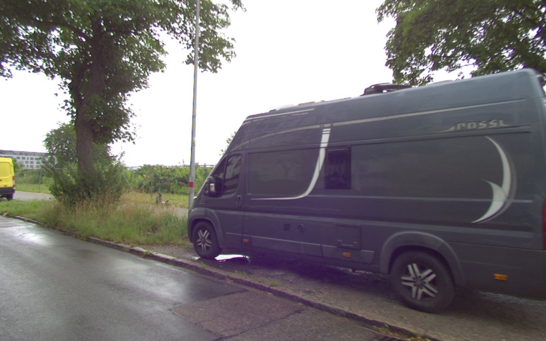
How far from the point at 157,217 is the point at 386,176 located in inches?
280

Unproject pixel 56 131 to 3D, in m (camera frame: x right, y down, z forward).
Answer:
(-40.01, -6.94, 66.22)

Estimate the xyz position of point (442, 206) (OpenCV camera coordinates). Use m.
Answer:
(1.91, 0.39, 4.15)

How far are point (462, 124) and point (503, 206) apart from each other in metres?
0.94

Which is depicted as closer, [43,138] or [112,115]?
[112,115]

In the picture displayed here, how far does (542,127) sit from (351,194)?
215cm

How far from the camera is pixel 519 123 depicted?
148 inches

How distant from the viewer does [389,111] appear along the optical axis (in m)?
4.64

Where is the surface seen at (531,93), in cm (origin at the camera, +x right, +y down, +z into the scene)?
(260, -75, 371)

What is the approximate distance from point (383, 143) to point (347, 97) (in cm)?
99

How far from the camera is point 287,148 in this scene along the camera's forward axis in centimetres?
556

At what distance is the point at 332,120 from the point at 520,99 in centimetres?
220

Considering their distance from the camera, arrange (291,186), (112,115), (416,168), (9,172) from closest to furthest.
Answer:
(416,168)
(291,186)
(112,115)
(9,172)

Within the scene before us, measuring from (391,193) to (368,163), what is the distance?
47cm

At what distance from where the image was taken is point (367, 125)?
15.7ft

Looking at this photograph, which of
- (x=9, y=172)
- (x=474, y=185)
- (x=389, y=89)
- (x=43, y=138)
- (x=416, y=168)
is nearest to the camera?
(x=474, y=185)

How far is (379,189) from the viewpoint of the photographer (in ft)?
15.3

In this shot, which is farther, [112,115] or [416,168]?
[112,115]

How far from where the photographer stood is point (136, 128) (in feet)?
45.0

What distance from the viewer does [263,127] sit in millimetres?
5960

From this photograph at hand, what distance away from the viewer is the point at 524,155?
146 inches

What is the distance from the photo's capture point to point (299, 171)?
541cm

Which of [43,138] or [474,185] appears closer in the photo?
[474,185]
